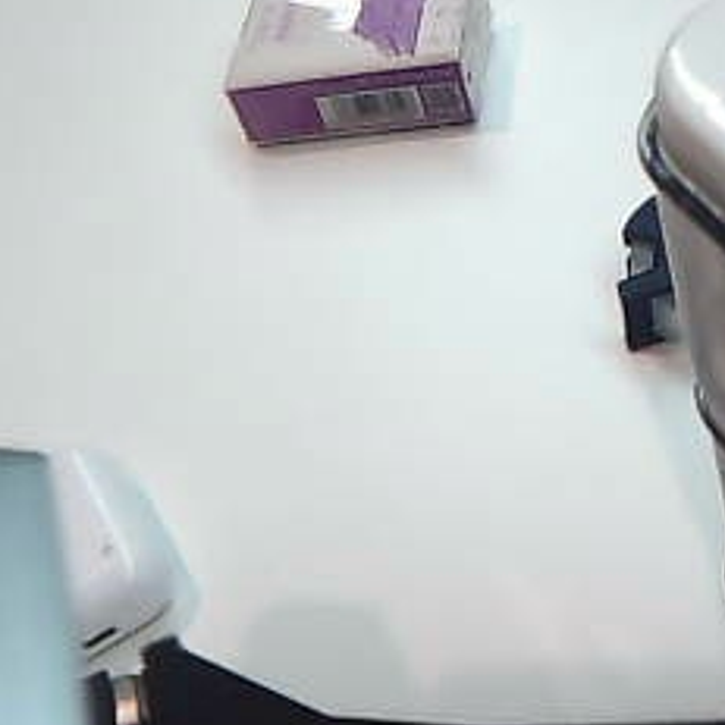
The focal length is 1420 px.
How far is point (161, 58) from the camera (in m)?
0.511
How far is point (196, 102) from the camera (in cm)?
48.7
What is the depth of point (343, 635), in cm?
32.7
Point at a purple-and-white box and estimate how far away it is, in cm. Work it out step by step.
Pixel: (381, 51)
Edge pixels: (231, 65), (487, 39)
Span in pixels = √((487 − 231)² + (65 − 39)²) = 257 px
Actual span ≈ 8.0 cm
Depth = focal length × actual span / span in pixels = 1420 × 8.0 / 257 = 44.2 cm
